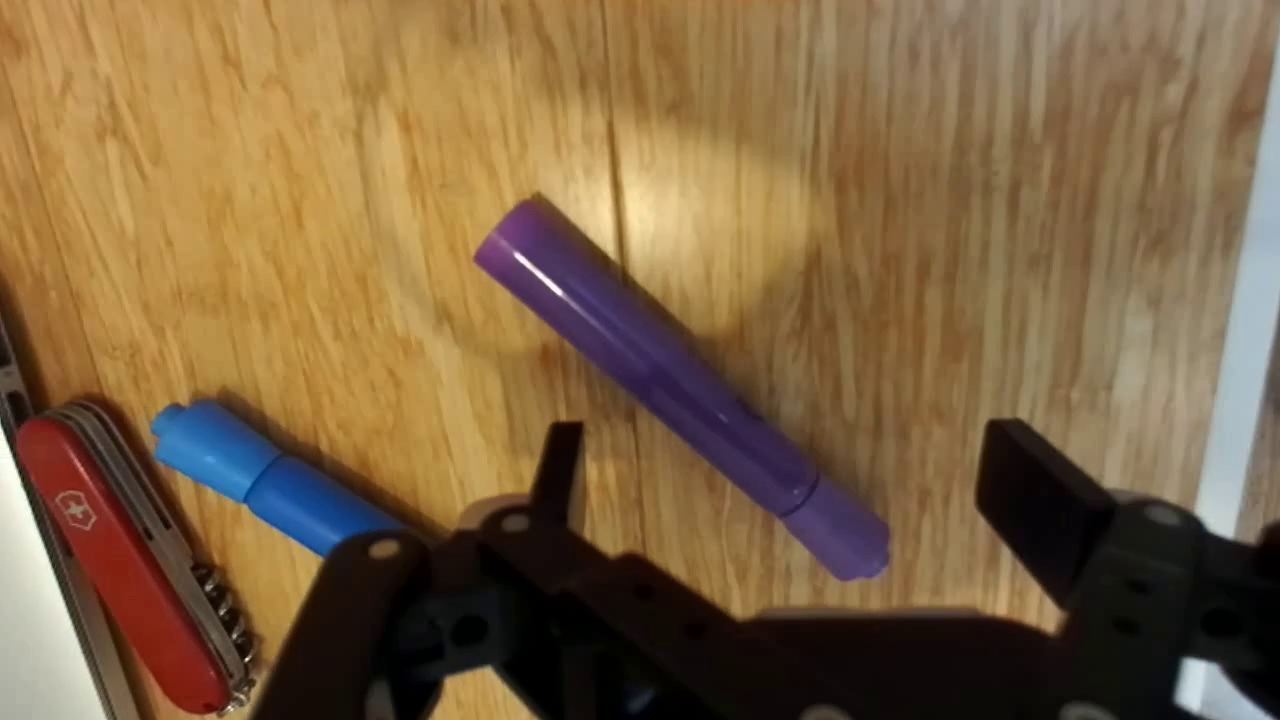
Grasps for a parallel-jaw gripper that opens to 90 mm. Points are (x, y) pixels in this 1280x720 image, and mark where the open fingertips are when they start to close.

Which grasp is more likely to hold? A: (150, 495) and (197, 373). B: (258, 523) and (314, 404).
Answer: B

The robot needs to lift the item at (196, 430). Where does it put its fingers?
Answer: [[278, 575], [329, 370]]

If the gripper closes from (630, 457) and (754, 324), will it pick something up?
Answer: Yes

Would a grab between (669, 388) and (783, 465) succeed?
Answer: No

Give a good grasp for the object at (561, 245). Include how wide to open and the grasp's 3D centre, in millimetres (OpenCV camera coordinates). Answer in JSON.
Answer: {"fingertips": [[641, 452], [753, 342]], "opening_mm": 40, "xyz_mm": [13, 8, 183]}

